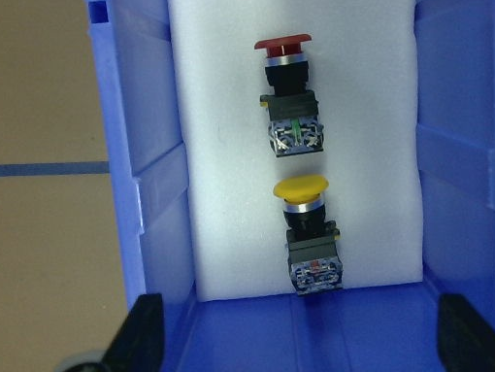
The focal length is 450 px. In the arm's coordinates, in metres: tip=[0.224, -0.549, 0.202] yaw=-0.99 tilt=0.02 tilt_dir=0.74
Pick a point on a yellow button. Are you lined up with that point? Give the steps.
Yellow button: pixel (300, 189)
Spot straight below the gripper: (290, 205)
Error right in the image ≈ 0.007 m
Error up in the image ≈ 0.011 m
Image right, in the arm's axes = (cos(yaw), sin(yaw)) = (cos(-0.99), sin(-0.99)) = (0.549, -0.836)
Image up, in the arm's axes = (-sin(yaw), cos(yaw)) = (0.836, 0.549)
Move = error right × image right + error up × image up = 0.007 × (0.549, -0.836) + 0.011 × (0.836, 0.549) = (0.013, 0.000) m
Goal = tip + move = (0.224, -0.549) + (0.013, 0.000) = (0.237, -0.549) m
Distance to move = √(0.013² + 0.000²) = 0.013 m
Lined up (within 0.02 m)? 0.013 < 0.02, so yes
